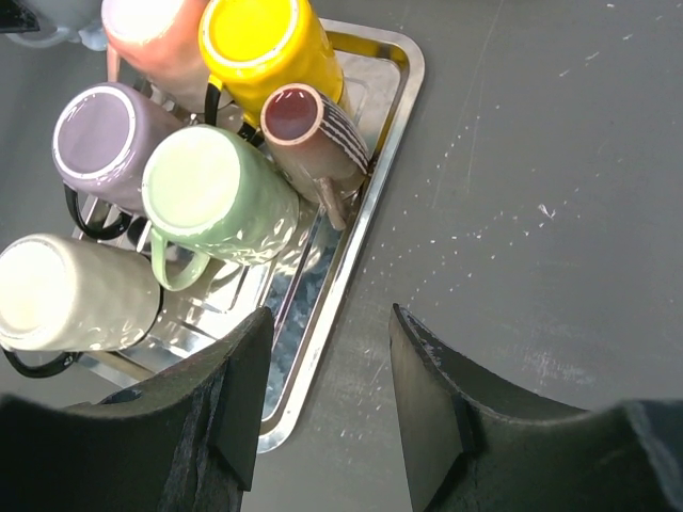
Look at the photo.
The black handle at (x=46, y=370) lies, in relation to the tray at (x=302, y=285), on the left side of it in the image.
The gripper backs away from the mug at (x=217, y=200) by moving to the right.
Vertical direction in the photo, the mug to the black handle: down.
The vertical direction in the picture that takes the black handle to the tray at (x=302, y=285) is up.
